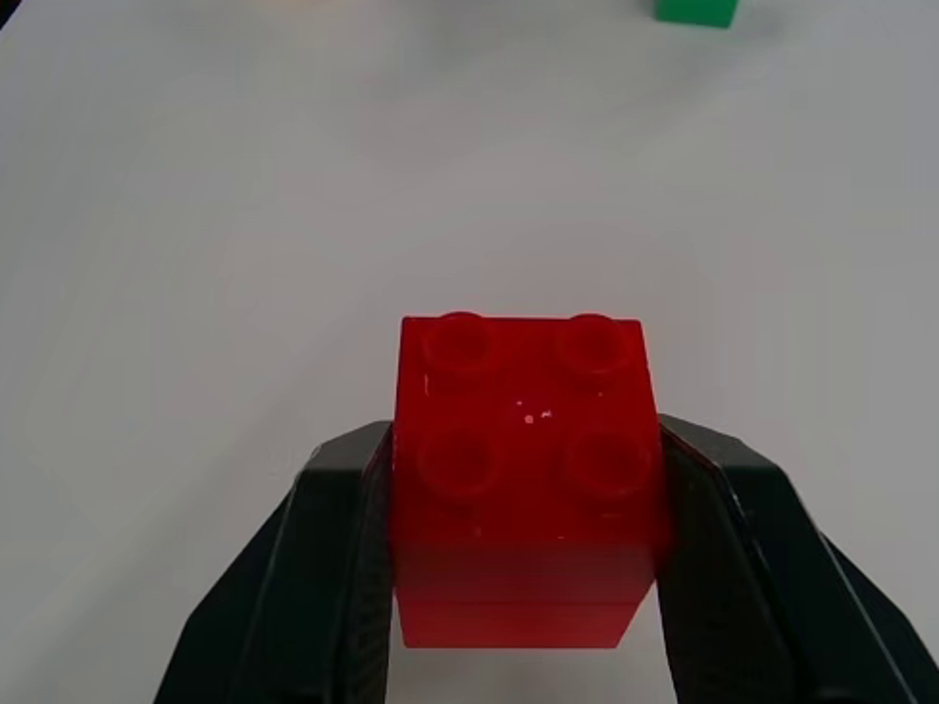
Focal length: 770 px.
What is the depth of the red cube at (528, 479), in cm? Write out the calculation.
Physical size ≈ 3.0 cm
Endpoints: (393, 479), (664, 479)
Size in pixels = 664 - 393 = 271 px
Depth = focal length × physical size / size in pixels = 770 × 3.0 / 271 = 8.5 cm
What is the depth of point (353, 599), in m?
0.06
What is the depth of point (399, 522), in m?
0.08
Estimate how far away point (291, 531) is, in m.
0.07
